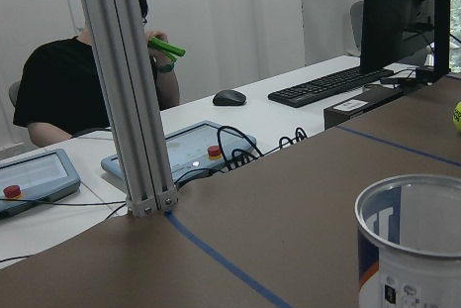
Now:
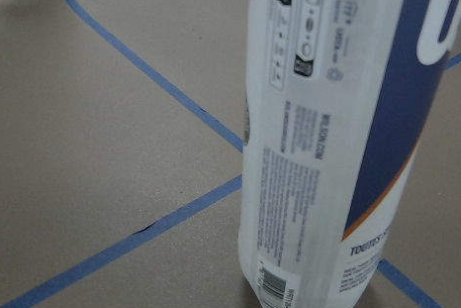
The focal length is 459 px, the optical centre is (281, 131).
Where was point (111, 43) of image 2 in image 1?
[213, 257]
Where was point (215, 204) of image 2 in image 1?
out of view
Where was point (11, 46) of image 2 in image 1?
[136, 271]
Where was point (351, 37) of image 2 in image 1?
out of view
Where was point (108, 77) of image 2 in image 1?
[217, 292]
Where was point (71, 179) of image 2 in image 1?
out of view
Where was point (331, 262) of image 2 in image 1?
out of view
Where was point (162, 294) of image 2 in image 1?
out of view
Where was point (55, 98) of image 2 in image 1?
out of view
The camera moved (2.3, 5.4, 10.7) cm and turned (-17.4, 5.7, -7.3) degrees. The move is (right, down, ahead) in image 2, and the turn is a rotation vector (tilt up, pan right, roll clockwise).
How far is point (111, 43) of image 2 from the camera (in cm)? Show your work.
In image 1: (213, 257)
Lens distortion: small
Without the rotation = (213, 257) rotated by (17.4, -5.7, 7.3) degrees = (162, 104)
Disparity in y = 104 - 43 = 61 px
Pixels from centre = 104 - 131 = -27 px
Depth = (focal length · move down - pixels from centre · move ahead) / disparity = (459 · 5.4 - (-27) · 10.7) / 61 = (2478.6 - (-288.9)) / 61 = 2767.5 / 61 = 45.4 cm
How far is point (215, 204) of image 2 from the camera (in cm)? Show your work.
In image 1: out of view, so can't triangulate
Depth ≈ 30.5 cm
